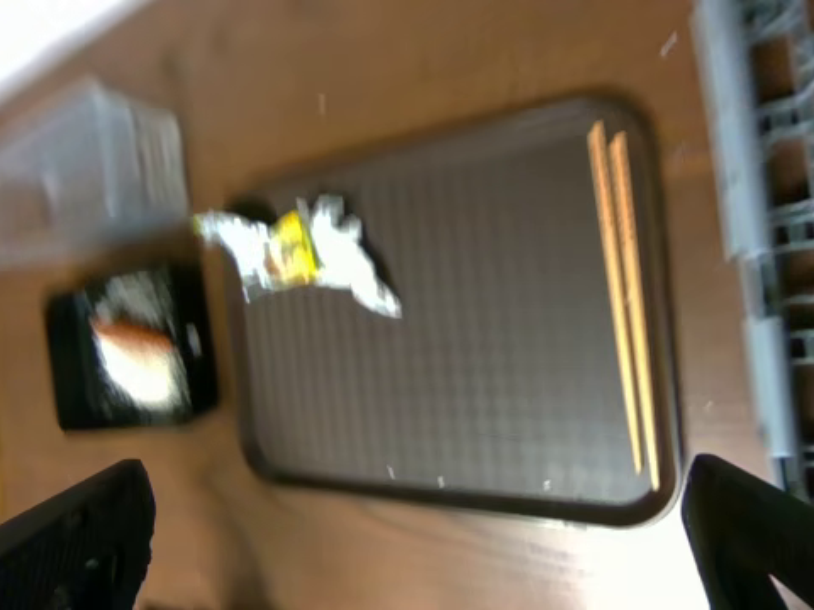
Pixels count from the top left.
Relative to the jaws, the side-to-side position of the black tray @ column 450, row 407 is 1.4 inches to the right.
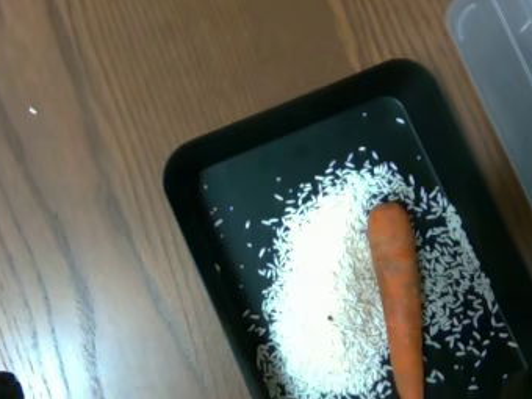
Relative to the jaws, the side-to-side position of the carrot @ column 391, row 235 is 3.3 inches to the right.
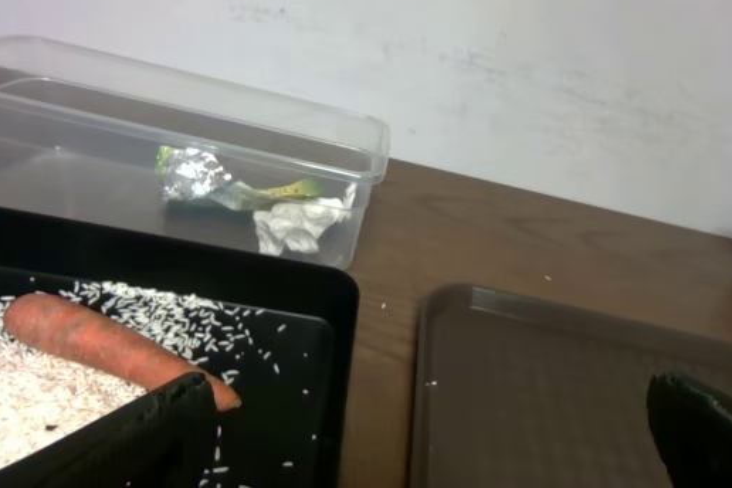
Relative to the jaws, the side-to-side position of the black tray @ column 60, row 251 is 9.6 inches to the left.
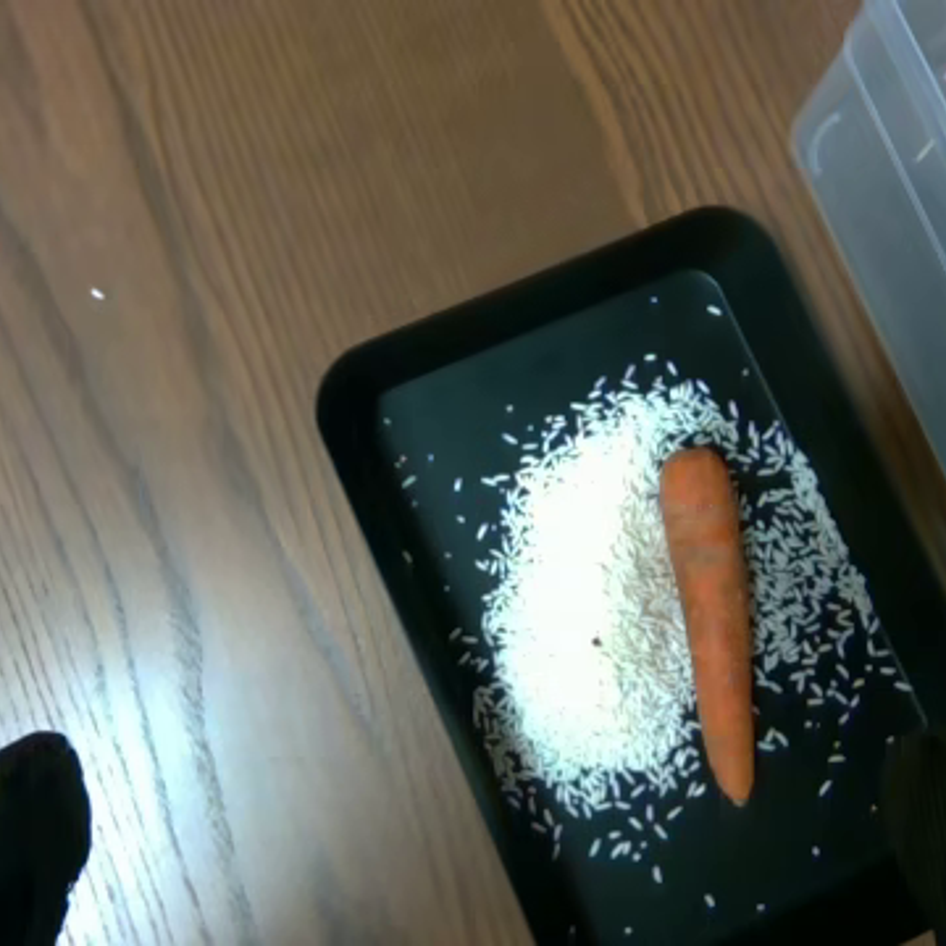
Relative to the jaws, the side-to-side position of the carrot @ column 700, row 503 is 3.3 inches to the right.
